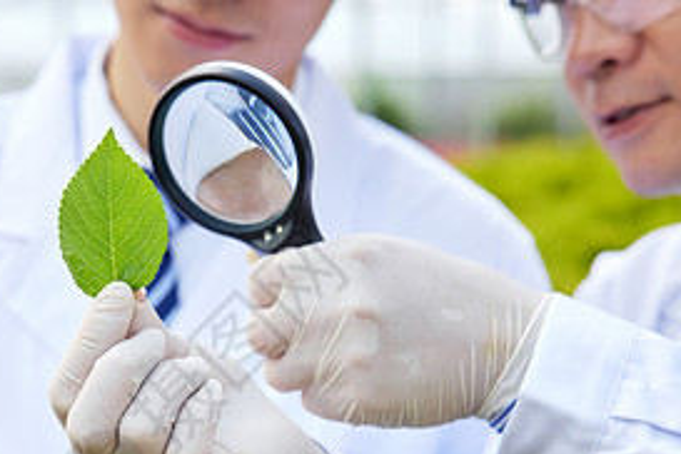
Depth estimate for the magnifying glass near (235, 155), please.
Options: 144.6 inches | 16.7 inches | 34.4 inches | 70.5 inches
34.4 inches
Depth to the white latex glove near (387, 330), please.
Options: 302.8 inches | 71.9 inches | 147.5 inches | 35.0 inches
35.0 inches
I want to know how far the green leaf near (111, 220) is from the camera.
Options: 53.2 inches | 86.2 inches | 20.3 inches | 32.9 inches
32.9 inches
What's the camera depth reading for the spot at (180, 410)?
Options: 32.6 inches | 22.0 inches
32.6 inches
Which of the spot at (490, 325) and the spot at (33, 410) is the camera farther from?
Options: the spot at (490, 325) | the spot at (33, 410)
the spot at (33, 410)
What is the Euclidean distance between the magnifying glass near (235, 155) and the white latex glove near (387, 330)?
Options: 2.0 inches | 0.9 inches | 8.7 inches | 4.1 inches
4.1 inches
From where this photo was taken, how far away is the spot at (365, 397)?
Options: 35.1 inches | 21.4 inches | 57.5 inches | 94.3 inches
35.1 inches
